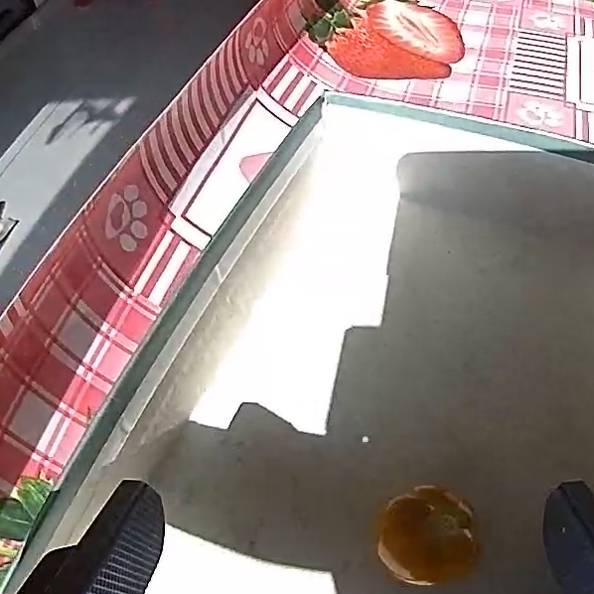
In reality, the orange fruit near (426, 537) is 21 mm wide.
